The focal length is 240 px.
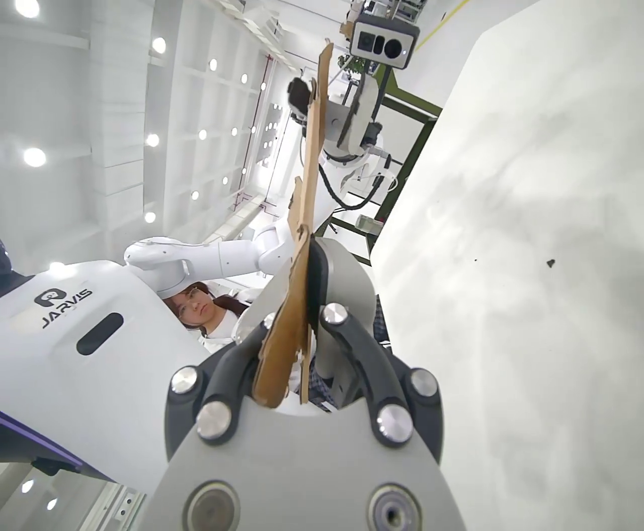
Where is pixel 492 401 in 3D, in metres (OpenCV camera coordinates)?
(0.175, 0.145, 0.220)

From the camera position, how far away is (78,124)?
3.038m

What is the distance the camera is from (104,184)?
3448mm

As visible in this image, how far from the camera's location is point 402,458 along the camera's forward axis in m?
0.051

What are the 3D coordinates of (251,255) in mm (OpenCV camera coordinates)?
(-148, 2, 551)

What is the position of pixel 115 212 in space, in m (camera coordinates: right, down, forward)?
(-3.230, -0.673, 3.738)

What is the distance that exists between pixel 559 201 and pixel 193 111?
5.633 metres

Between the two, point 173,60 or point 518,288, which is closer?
point 518,288

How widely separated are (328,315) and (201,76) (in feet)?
18.937

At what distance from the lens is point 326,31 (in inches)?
157.65

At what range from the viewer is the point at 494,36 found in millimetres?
407

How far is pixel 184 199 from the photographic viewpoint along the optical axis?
4.993 meters

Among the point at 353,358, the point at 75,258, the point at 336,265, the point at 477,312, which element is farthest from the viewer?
the point at 75,258

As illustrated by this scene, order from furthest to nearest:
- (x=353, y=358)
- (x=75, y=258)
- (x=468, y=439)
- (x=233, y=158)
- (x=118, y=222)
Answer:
(x=233, y=158) > (x=118, y=222) > (x=75, y=258) > (x=468, y=439) > (x=353, y=358)

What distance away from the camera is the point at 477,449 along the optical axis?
21.6 centimetres

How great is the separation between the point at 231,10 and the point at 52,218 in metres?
4.564

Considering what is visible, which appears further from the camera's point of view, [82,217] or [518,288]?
[82,217]

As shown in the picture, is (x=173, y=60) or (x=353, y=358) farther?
(x=173, y=60)

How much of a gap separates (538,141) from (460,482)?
383mm

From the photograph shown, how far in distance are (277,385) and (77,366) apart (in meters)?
0.352

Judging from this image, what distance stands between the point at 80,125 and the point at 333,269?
15.685ft

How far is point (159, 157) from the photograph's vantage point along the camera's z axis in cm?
412.0

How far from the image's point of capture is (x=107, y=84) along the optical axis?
9.914 feet
